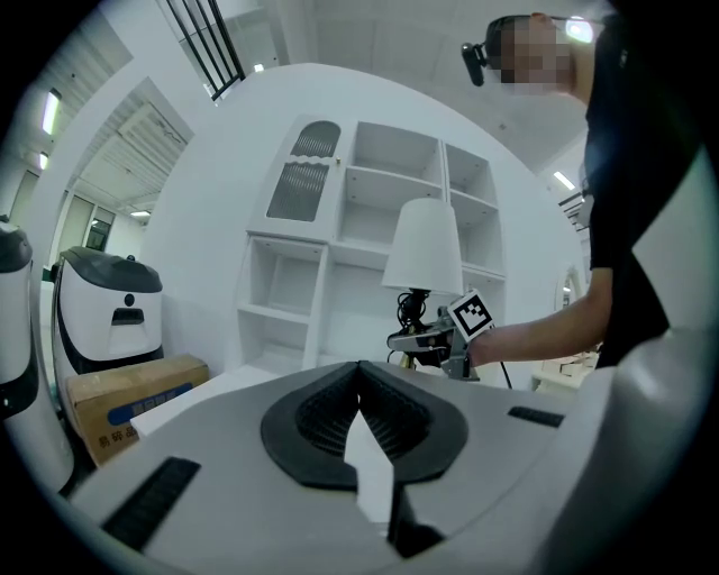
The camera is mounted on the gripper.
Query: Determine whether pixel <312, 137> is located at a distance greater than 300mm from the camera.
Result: Yes
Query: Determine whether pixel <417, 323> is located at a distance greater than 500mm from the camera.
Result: No
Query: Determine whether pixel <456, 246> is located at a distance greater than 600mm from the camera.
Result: No
